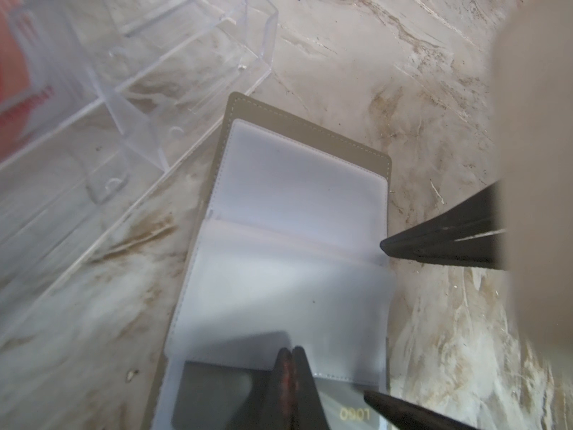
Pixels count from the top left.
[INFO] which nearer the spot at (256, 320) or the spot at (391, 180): spot at (256, 320)
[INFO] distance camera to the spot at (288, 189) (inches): 4.7
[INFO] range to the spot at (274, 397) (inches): 2.7
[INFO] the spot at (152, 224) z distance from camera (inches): 4.1
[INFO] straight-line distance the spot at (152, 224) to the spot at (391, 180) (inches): 5.7
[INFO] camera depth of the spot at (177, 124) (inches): 4.8
